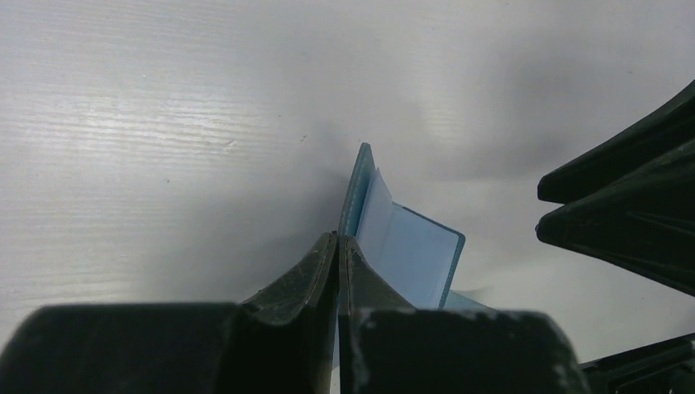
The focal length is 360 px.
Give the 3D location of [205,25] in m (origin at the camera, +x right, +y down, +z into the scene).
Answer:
(-0.077, -0.093, 0.196)

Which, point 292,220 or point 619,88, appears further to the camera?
point 619,88

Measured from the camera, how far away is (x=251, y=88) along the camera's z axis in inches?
8.13

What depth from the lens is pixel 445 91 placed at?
0.255 m

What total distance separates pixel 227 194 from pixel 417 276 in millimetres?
133

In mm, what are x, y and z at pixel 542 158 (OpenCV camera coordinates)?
(161, -32, 291)

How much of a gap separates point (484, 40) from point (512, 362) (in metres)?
0.283

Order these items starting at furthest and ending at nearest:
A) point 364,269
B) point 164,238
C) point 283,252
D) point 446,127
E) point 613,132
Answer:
point 613,132 → point 446,127 → point 283,252 → point 164,238 → point 364,269

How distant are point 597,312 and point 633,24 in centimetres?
26.9

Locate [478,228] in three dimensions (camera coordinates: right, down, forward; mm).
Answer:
(99, 24, 270)

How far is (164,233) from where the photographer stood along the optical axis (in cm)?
19.3

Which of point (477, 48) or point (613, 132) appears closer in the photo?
point (477, 48)

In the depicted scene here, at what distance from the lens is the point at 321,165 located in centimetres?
22.4

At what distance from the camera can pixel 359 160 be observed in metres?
0.162

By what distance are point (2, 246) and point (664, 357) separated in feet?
1.785

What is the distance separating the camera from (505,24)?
0.892 ft

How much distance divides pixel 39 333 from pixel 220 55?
0.638ft

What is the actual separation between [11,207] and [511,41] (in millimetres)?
329

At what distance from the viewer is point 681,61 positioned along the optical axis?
355 mm

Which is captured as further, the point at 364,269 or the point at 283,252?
the point at 283,252

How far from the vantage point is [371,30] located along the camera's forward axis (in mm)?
232

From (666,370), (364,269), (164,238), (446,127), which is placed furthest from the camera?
(666,370)

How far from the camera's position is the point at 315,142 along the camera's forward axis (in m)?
0.222
